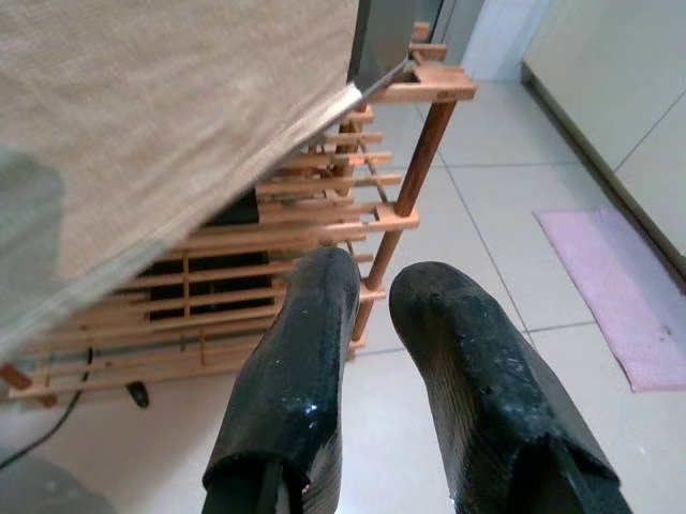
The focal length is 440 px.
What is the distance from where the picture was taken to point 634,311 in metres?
0.97

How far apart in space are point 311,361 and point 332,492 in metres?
0.02

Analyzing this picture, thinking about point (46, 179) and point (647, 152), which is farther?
point (647, 152)

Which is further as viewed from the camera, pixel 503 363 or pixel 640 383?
pixel 640 383

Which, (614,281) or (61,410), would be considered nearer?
(61,410)

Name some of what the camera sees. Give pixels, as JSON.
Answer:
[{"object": "wooden rack", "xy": [323, 215]}]

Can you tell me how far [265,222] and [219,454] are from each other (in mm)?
436

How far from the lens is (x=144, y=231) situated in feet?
0.71

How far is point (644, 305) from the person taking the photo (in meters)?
0.98

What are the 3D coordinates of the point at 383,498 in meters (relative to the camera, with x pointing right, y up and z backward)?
(0.068, -0.399, -0.709)

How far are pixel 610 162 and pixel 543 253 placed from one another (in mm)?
365

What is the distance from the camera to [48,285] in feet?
0.63

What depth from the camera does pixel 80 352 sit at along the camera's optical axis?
766mm

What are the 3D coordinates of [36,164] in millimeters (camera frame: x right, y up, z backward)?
(-113, 34, -159)

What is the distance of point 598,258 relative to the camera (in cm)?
105.3

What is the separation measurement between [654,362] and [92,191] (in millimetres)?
1082

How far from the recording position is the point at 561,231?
1092 mm

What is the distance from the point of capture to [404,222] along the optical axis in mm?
531
